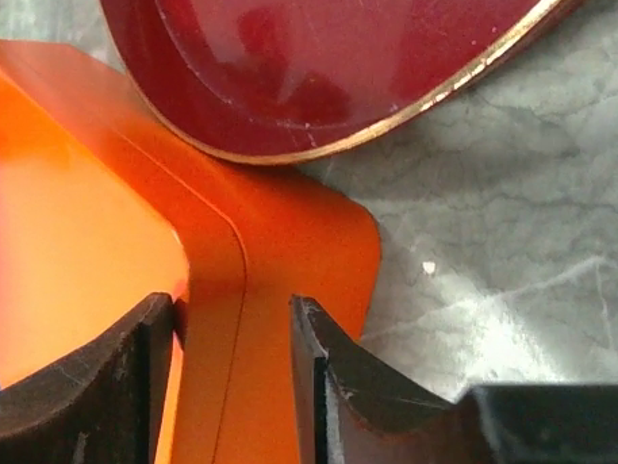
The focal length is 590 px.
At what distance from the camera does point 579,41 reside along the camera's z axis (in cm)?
12.9

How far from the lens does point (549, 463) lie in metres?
0.033

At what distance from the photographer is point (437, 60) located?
15.3 centimetres

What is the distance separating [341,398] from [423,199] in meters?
0.094

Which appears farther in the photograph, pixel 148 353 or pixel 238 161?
pixel 238 161

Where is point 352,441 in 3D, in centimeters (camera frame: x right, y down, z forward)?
(0.4, 2.2, 6.2)

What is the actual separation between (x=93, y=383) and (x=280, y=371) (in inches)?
3.42

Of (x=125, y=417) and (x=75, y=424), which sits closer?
(x=75, y=424)

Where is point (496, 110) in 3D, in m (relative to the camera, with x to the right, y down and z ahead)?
(0.045, -0.029, 0.145)

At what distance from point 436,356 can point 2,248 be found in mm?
245

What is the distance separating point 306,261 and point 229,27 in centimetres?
11.4

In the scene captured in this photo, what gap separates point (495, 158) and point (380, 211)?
0.134 ft

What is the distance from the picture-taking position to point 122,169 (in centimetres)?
17.3

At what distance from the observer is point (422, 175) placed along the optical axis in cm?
16.5

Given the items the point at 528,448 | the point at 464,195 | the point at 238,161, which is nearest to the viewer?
the point at 528,448

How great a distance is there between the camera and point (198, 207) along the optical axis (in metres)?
0.156

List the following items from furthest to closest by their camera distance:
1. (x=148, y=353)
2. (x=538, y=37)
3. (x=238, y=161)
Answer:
(x=238, y=161), (x=538, y=37), (x=148, y=353)

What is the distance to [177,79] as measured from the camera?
24.5 cm

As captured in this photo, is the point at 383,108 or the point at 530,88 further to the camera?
the point at 383,108

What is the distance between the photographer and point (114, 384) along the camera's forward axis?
90 millimetres

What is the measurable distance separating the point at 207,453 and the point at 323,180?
0.303ft

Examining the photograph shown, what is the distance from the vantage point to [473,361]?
15.8 centimetres

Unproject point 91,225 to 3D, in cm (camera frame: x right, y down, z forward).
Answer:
(-7.2, -0.2, 18.8)
